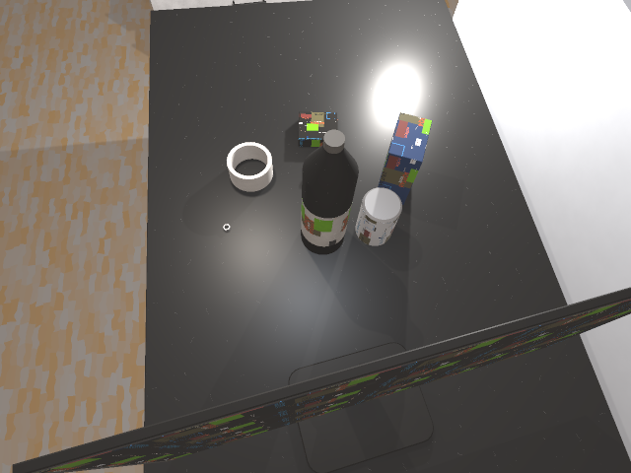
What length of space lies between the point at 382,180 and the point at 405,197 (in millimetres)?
67

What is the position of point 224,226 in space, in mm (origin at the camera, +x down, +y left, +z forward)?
(-21, 183, 889)

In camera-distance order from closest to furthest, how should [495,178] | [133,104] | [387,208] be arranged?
[387,208] → [495,178] → [133,104]

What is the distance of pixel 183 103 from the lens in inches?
40.51

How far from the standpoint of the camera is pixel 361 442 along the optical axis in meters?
0.72

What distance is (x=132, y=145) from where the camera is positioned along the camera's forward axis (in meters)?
2.04

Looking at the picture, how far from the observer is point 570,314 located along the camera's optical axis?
1.106 feet

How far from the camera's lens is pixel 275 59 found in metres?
1.10

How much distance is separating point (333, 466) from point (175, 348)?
33.5 centimetres

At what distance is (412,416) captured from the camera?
0.75 meters

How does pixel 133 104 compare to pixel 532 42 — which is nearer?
pixel 532 42

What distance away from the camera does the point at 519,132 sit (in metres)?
1.06

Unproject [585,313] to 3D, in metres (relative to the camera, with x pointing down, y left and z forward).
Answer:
(0.062, -0.215, 0.353)

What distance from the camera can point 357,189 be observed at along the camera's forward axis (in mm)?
947

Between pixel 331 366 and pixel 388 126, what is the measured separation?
56.0 centimetres

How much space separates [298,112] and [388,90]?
0.761 feet

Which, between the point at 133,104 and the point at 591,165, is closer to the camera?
the point at 591,165

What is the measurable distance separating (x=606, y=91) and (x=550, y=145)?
0.18m

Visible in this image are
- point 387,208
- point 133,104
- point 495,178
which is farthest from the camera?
point 133,104

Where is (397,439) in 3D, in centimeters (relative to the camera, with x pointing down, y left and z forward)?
(33.4, -13.6, 73.0)

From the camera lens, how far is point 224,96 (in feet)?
3.42

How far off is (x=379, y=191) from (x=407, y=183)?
0.261ft
